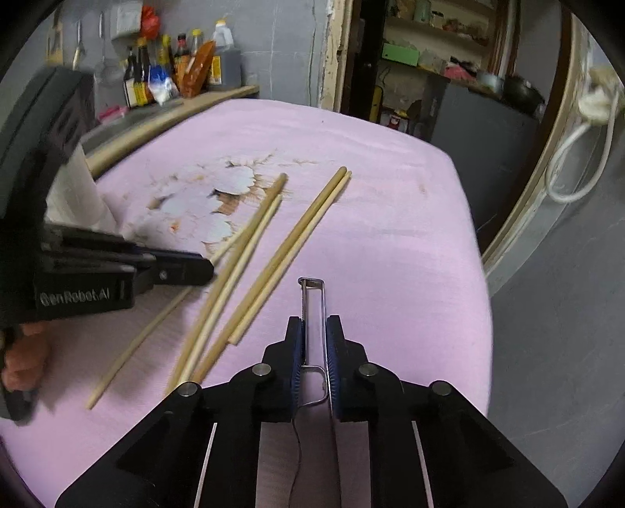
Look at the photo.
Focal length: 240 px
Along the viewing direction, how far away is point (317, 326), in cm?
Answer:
13.1
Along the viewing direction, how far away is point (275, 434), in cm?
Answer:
9.3
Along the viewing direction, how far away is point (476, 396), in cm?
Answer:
10.2
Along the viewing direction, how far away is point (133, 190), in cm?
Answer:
21.3
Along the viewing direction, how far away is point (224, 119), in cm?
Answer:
34.0
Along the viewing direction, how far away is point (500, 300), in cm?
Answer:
71.7
